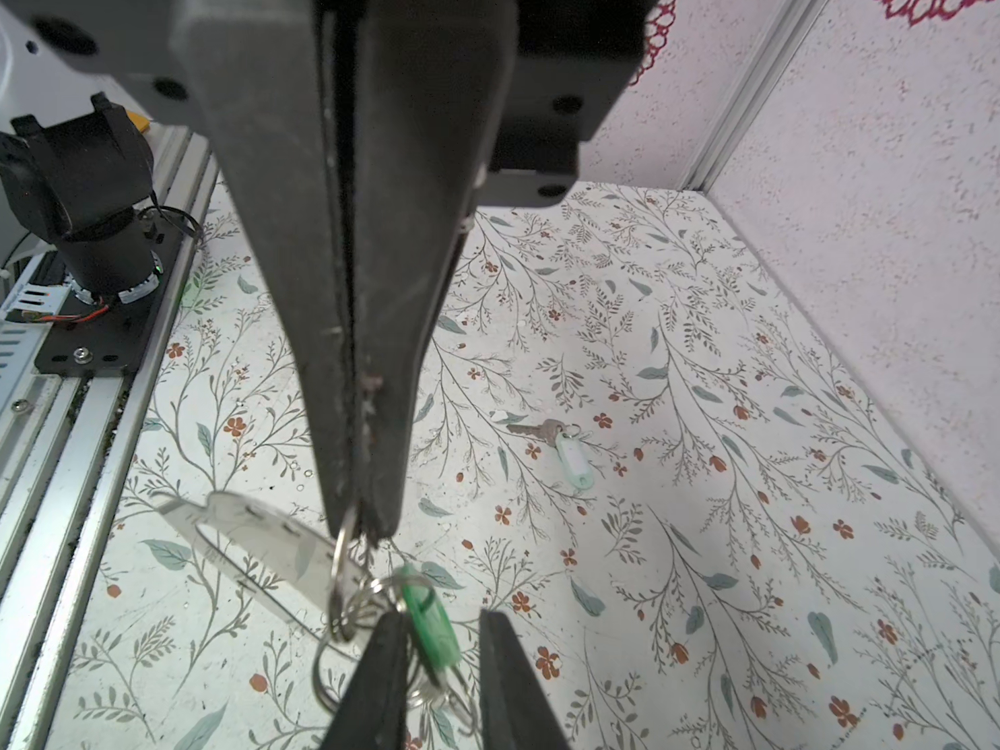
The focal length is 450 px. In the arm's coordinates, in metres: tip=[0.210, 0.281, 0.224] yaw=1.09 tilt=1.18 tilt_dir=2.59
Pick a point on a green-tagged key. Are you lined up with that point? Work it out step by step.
Green-tagged key: pixel (433, 620)
Going straight down, the gripper lands at: (436, 642)
Error right in the picture ≈ -0.001 m
Error up in the picture ≈ 0.004 m
Picture right, in the arm's axes = (cos(yaw), sin(yaw)) = (cos(1.09), sin(1.09)) = (0.462, 0.887)
Picture up, in the arm's axes = (-sin(yaw), cos(yaw)) = (-0.887, 0.462)
Move = error right × picture right + error up × picture up = -0.001 × (0.462, 0.887) + 0.004 × (-0.887, 0.462) = (-0.004, 0.001) m
Goal = tip + move = (0.210, 0.281) + (-0.004, 0.001) = (0.206, 0.282) m
Length of the move = √((-0.004)² + 0.001²) = 0.004 m
Lined up (within 0.02 m)? 0.004 < 0.02, so yes
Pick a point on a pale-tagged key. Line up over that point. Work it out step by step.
Pale-tagged key: pixel (562, 445)
Going straight down, the gripper lands at: (436, 642)
Error right in the picture ≈ 0.139 m
Error up in the picture ≈ 0.184 m
Picture right, in the arm's axes = (cos(yaw), sin(yaw)) = (cos(1.09), sin(1.09)) = (0.462, 0.887)
Picture up, in the arm's axes = (-sin(yaw), cos(yaw)) = (-0.887, 0.462)
Move = error right × picture right + error up × picture up = 0.139 × (0.462, 0.887) + 0.184 × (-0.887, 0.462) = (-0.099, 0.208) m
Goal = tip + move = (0.210, 0.281) + (-0.099, 0.208) = (0.111, 0.489) m
Length of the move = √((-0.099)² + 0.208²) = 0.230 m
Lined up before the move (within 0.02 m)? 0.230 ≥ 0.02, so no
